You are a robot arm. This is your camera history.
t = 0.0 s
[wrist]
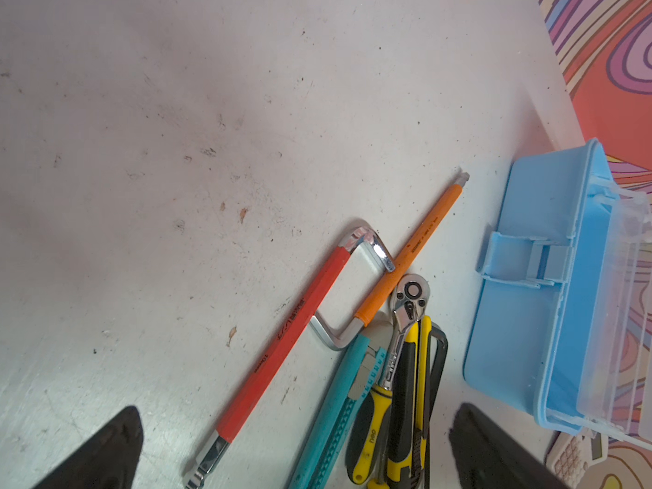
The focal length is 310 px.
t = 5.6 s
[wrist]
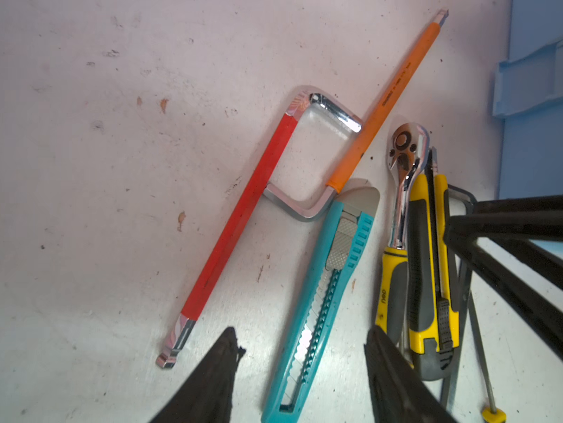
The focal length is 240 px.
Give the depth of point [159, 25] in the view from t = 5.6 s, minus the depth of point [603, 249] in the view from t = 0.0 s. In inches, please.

-10.1 inches

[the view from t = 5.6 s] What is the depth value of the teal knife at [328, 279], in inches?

6.0 inches

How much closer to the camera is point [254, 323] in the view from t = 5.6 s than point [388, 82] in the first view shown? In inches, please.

3.5 inches

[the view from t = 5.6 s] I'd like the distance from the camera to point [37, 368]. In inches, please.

5.1 inches

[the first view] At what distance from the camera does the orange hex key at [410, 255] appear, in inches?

10.2 inches

